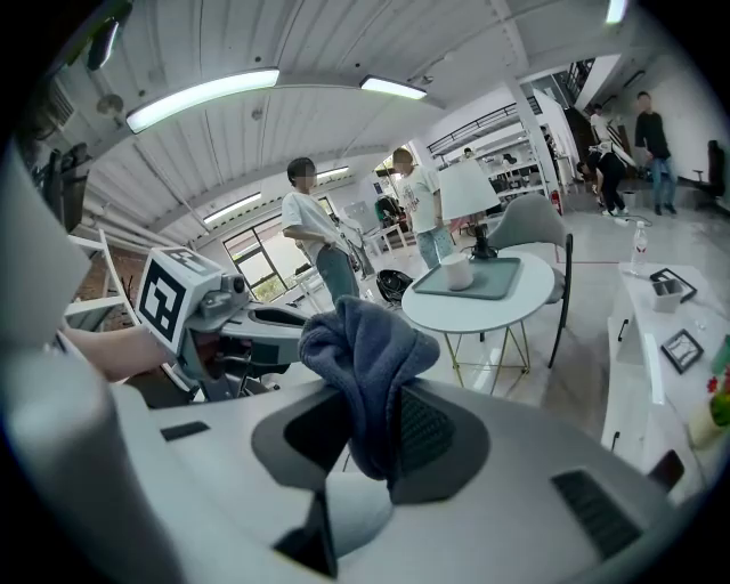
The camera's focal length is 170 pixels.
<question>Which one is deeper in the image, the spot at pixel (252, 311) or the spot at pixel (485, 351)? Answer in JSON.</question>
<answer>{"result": "spot at pixel (485, 351)"}</answer>
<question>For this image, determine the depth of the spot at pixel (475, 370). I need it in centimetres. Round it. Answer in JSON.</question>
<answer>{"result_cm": 83}</answer>
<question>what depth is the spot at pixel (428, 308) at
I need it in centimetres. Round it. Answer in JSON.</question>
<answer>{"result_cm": 49}</answer>
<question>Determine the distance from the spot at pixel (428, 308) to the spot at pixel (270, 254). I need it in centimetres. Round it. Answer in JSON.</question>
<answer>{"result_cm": 492}</answer>
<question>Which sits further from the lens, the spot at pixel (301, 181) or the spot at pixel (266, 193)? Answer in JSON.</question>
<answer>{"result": "spot at pixel (266, 193)"}</answer>
